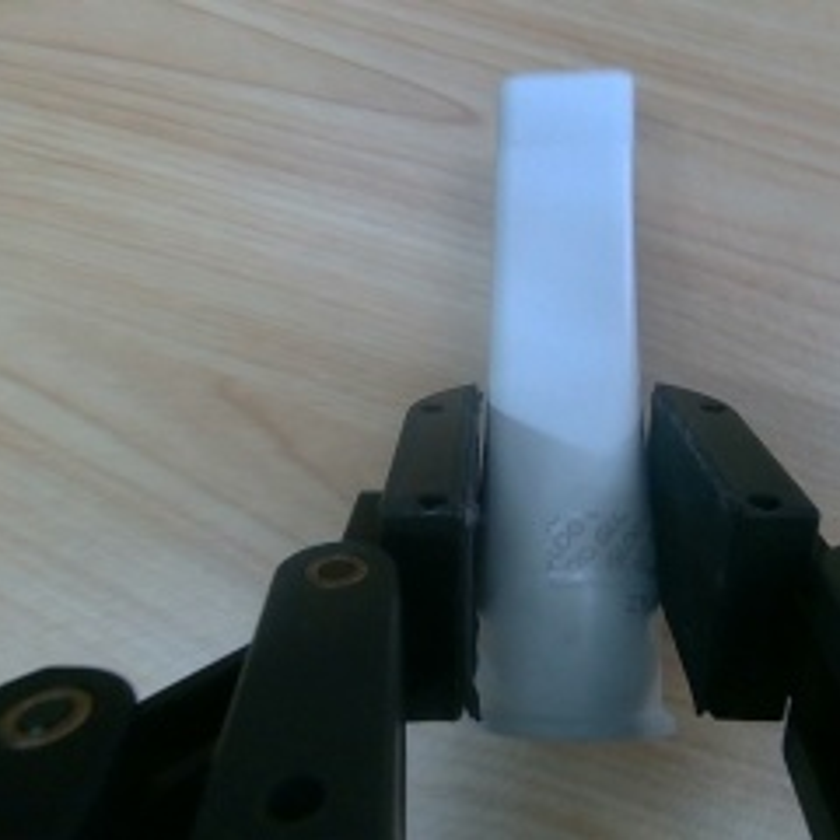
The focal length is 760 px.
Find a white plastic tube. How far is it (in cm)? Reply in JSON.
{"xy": [565, 316], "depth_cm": 9.8}
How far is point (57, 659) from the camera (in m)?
0.12
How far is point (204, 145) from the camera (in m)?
0.13
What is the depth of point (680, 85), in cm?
12.6
